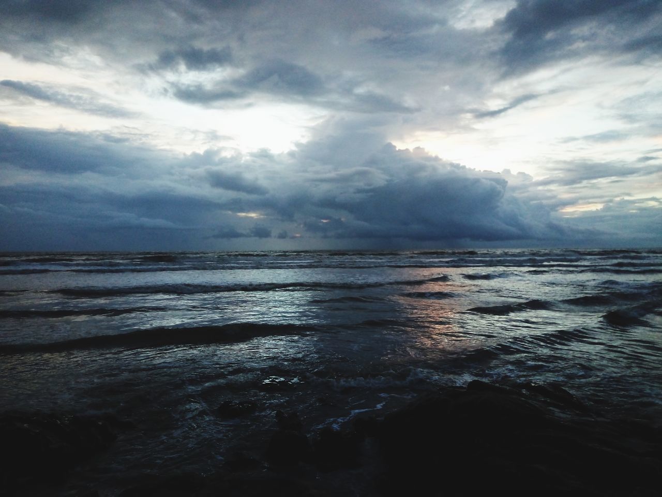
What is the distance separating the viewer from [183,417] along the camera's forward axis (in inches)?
196

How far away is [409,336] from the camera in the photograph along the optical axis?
31.9 feet

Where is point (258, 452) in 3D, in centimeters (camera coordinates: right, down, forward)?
(-85, 239, 405)

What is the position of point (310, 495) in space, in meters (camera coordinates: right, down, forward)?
(-0.20, 2.34, 3.28)

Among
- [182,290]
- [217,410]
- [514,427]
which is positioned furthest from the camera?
[182,290]

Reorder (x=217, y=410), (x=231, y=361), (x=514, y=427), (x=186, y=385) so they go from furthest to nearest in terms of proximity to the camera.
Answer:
(x=231, y=361)
(x=186, y=385)
(x=217, y=410)
(x=514, y=427)

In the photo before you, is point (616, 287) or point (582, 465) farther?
point (616, 287)

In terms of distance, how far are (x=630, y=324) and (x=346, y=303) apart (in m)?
9.97

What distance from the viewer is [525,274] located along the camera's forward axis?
32.1 meters

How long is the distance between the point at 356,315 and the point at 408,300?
461 centimetres

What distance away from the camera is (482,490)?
297 centimetres

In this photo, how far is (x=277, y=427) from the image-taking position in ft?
15.3

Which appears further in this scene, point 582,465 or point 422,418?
point 422,418

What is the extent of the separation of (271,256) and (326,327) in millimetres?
52520

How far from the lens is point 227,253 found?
77.8 m

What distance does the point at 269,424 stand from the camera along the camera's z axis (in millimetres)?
4738

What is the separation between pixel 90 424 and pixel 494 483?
469 cm

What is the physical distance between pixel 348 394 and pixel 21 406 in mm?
4959

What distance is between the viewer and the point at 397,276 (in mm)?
28922

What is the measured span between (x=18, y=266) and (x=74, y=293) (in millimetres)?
27763

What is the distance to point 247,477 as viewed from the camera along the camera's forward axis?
3539 millimetres

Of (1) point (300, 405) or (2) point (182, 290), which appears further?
(2) point (182, 290)

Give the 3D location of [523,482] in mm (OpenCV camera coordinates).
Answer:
(1615, 1957, 2895)
